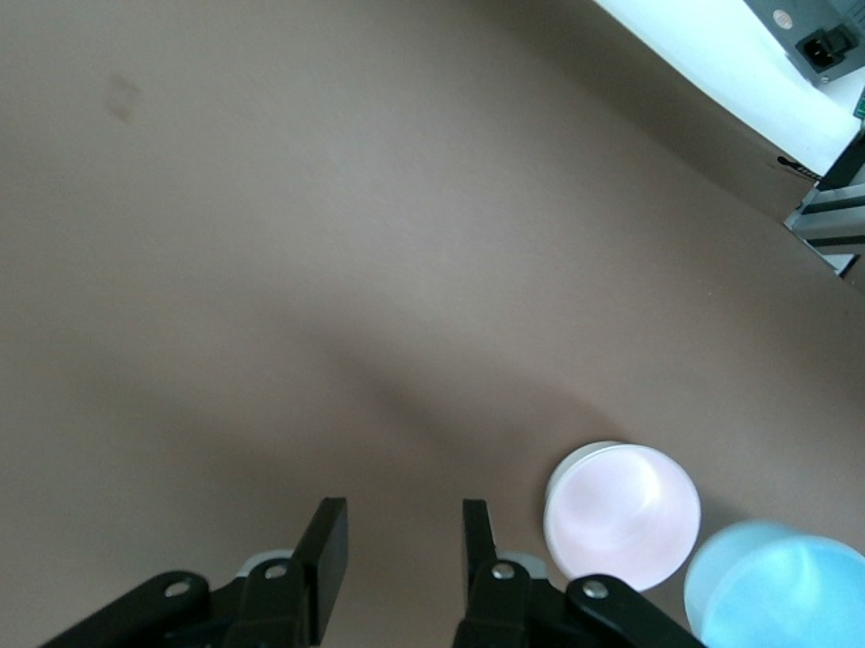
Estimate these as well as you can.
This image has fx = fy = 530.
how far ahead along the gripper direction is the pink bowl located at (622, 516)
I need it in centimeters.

26.0 cm.

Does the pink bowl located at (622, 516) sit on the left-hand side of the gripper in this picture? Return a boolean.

False

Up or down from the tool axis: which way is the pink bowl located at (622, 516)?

Down.

